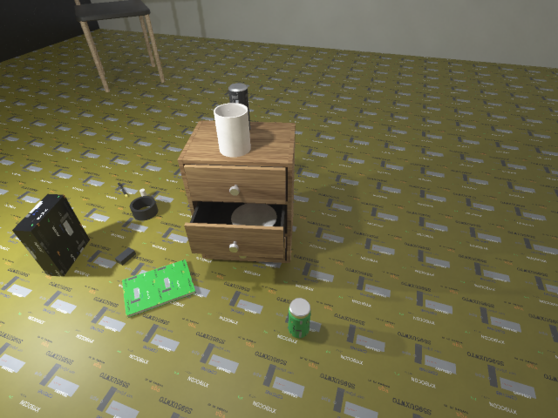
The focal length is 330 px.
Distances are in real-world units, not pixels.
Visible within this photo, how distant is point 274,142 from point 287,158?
0.09 meters

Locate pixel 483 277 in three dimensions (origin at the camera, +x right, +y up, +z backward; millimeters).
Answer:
(668, -224, -1070)

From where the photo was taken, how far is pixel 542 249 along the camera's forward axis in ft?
3.79

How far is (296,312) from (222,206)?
0.45m

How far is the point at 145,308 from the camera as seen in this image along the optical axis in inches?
38.61

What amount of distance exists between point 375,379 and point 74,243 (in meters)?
1.05

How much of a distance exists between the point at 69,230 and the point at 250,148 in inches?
27.52

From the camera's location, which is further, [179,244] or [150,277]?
[179,244]

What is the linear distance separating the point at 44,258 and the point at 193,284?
0.47m

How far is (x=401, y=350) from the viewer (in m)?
0.89

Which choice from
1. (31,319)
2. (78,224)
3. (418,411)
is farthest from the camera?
(78,224)

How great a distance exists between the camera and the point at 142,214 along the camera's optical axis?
1268 millimetres

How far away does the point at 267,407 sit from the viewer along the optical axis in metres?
0.79

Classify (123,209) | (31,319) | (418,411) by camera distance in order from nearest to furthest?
1. (418,411)
2. (31,319)
3. (123,209)

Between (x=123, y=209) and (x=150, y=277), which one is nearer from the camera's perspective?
(x=150, y=277)

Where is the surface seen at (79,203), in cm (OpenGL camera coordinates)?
(-83.5, 2.4, -137.2)

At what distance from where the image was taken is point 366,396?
0.81 metres

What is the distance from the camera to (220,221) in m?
1.07

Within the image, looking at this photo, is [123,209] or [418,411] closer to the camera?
[418,411]

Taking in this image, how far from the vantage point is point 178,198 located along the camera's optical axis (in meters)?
1.39

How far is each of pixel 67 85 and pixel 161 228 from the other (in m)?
1.81

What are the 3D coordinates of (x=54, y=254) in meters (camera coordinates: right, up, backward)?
(-0.714, -0.146, -1.041)

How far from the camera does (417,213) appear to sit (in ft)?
4.27
